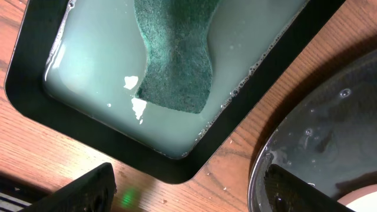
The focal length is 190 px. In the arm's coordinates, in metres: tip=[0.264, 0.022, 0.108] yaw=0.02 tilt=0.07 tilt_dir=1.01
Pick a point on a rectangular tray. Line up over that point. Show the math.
Rectangular tray: at (118, 154)
Where the gripper would land: (185, 104)
Gap right in the picture ≈ -0.072 m
Gap up in the picture ≈ -0.060 m
Picture right, in the arm's axes = (cos(yaw), sin(yaw)) = (cos(0.02), sin(0.02)) = (1.000, 0.020)
Picture up, in the arm's axes = (-sin(yaw), cos(yaw)) = (-0.020, 1.000)
Move = gap right × picture right + gap up × picture up = -0.072 × (1.000, 0.020) + (-0.060) × (-0.020, 1.000) = (-0.071, -0.061) m
New position = tip + move = (0.264, 0.022) + (-0.071, -0.061) = (0.193, -0.039) m
Length of the move = √((-0.071)² + (-0.061)²) = 0.094 m
Lined up before moving (within 0.02 m)? 0.094 ≥ 0.02, so no
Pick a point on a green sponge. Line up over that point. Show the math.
Green sponge: at (176, 59)
Where the gripper would land: (185, 104)
Gap right in the picture ≈ -0.007 m
Gap up in the picture ≈ 0.042 m
Picture right, in the arm's axes = (cos(yaw), sin(yaw)) = (cos(0.02), sin(0.02)) = (1.000, 0.020)
Picture up, in the arm's axes = (-sin(yaw), cos(yaw)) = (-0.020, 1.000)
Move = gap right × picture right + gap up × picture up = -0.007 × (1.000, 0.020) + 0.042 × (-0.020, 1.000) = (-0.008, 0.042) m
New position = tip + move = (0.264, 0.022) + (-0.008, 0.042) = (0.256, 0.064) m
Length of the move = √((-0.008)² + 0.042²) = 0.043 m
Lined up before moving (within 0.02 m)? 0.043 ≥ 0.02, so no
